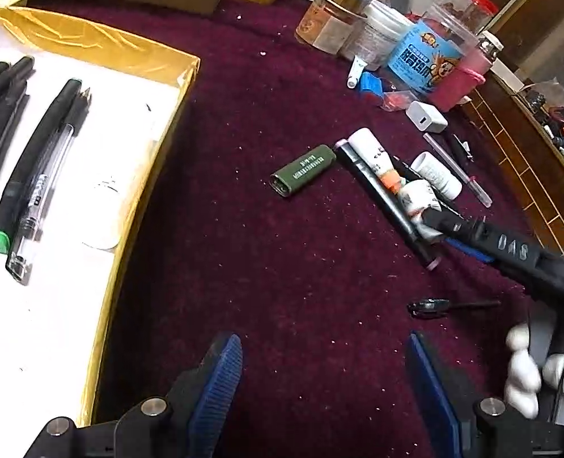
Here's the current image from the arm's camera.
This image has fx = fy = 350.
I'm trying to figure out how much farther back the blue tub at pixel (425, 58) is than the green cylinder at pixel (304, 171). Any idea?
199 mm
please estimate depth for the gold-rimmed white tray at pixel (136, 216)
155 mm
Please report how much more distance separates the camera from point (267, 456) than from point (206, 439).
69 mm
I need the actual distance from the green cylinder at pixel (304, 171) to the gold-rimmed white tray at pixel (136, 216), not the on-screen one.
148 mm
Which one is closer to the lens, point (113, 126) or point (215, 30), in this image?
Point (113, 126)
